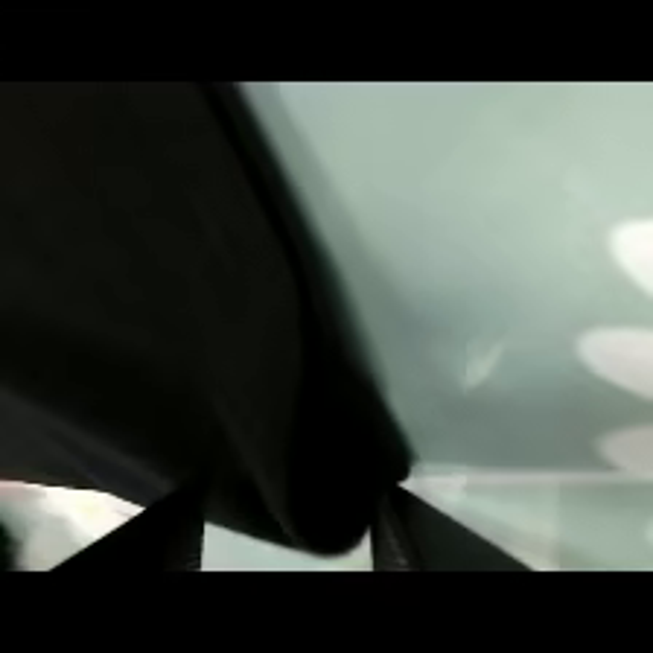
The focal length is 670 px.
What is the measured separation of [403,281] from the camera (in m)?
0.15

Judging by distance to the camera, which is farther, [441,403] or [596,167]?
[441,403]

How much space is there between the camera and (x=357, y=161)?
0.14 metres

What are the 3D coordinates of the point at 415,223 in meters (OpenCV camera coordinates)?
(0.027, -0.029, 0.136)

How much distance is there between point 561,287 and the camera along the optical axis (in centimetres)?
12.7

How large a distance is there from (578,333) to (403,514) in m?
0.06

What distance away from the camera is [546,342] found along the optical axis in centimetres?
13.6

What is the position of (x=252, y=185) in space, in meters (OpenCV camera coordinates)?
(-0.007, -0.040, 0.149)

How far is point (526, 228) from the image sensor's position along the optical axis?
12.4 centimetres

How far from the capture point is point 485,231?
0.13 m

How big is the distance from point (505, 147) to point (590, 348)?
4.4cm

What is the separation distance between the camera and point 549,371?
5.52 inches

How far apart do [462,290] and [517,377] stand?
0.02 metres

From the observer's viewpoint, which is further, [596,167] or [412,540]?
[412,540]

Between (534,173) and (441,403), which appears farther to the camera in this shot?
(441,403)

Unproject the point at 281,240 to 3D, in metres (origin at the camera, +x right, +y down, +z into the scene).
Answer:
(-0.001, -0.028, 0.155)

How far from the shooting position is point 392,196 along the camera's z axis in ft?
0.45

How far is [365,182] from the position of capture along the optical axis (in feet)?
0.45
